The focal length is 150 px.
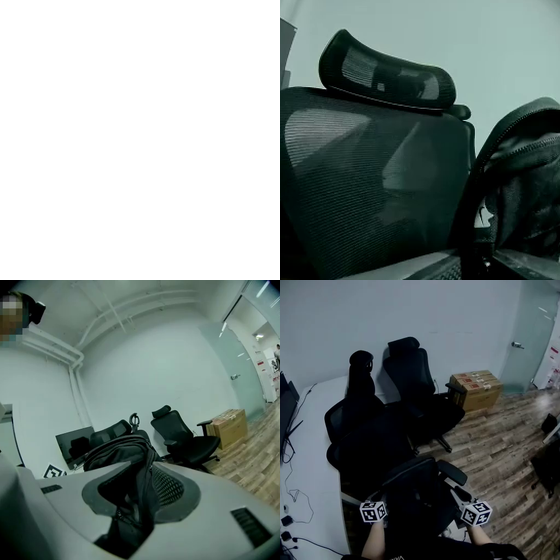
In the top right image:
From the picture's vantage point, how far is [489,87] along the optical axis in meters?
1.506

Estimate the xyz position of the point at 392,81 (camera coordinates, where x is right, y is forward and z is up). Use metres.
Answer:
(-0.077, 0.432, 0.154)

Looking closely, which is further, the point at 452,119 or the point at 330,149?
the point at 452,119

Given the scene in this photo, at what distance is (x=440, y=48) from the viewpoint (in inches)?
53.59

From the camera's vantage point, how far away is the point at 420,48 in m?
1.337

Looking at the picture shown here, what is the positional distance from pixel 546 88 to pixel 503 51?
0.784 m

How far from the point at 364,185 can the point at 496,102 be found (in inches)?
65.20

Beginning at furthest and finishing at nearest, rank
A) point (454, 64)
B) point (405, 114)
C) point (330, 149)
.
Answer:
1. point (454, 64)
2. point (405, 114)
3. point (330, 149)

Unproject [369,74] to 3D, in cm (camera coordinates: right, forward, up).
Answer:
(-12.3, 38.6, 15.6)

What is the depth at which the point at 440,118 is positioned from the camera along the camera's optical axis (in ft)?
1.489

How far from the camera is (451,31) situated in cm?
133.1

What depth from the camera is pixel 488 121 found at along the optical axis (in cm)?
158.9

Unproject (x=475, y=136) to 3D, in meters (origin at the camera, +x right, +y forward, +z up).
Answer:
(0.583, 1.612, 0.047)

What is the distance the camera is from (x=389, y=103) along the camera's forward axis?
417 mm

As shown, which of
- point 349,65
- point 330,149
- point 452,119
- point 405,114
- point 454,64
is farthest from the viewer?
point 454,64

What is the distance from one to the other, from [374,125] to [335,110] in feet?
0.268

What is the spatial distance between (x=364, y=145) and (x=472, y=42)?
5.108ft

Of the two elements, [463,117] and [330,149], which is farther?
[463,117]

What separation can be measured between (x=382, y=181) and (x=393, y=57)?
1.217ft

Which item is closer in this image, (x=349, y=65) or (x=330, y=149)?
(x=330, y=149)

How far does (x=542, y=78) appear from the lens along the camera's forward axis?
1.525m

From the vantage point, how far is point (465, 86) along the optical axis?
4.835 feet

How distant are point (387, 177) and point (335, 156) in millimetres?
90
